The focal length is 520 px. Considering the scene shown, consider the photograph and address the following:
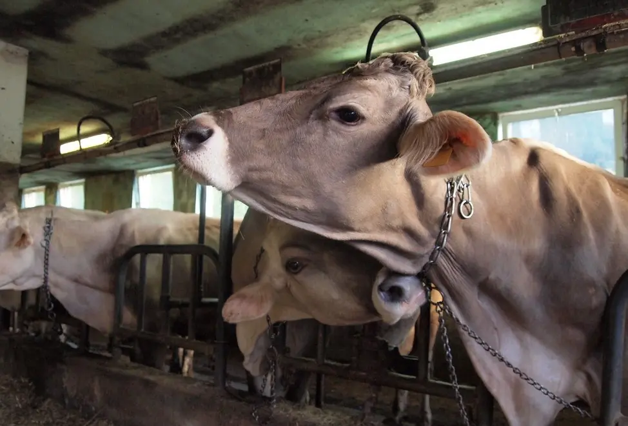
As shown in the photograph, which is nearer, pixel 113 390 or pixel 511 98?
pixel 113 390

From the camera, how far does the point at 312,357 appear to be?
12.1ft

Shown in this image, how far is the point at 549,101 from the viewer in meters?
6.14

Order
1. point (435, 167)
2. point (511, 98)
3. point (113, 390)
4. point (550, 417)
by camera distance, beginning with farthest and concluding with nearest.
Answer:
point (511, 98), point (113, 390), point (550, 417), point (435, 167)

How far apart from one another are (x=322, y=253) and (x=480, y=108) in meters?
4.95

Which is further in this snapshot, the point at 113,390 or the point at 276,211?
the point at 113,390

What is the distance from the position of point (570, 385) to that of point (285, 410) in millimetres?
1214

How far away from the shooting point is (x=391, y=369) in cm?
291

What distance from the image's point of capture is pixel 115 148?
3.69 meters

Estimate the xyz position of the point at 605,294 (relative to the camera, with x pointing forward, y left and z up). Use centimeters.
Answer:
(164, -91, -25)

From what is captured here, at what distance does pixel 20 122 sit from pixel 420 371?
15.5 feet

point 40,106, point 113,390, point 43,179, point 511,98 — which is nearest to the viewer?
point 113,390

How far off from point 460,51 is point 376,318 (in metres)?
2.06

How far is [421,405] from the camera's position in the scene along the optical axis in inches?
131

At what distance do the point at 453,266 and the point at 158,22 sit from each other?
11.9 feet

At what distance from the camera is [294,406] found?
246 centimetres

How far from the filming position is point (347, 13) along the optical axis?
4.05 meters

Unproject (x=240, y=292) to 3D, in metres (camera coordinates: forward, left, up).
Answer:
(2.46, 0.35, -0.37)

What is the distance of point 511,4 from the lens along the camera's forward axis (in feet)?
12.6

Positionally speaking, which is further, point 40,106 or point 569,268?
point 40,106

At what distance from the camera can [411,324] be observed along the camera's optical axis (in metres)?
2.35

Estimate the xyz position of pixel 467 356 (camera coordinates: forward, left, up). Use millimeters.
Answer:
(4066, -1189, -1114)

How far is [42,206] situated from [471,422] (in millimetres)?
3472
